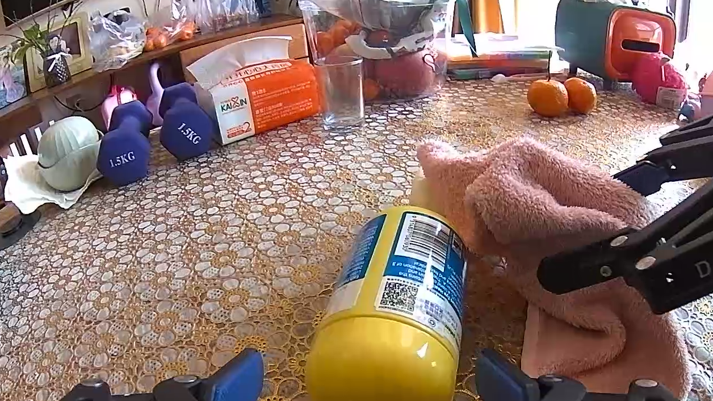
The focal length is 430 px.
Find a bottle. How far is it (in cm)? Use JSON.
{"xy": [397, 318], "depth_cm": 15.4}
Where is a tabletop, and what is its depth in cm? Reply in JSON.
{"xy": [159, 273], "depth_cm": 28.2}
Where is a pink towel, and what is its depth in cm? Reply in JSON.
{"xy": [556, 239], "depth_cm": 18.2}
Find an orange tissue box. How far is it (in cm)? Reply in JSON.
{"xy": [261, 97], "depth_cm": 44.4}
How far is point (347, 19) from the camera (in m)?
0.467
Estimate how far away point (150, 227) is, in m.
0.332
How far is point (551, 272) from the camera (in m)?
0.173
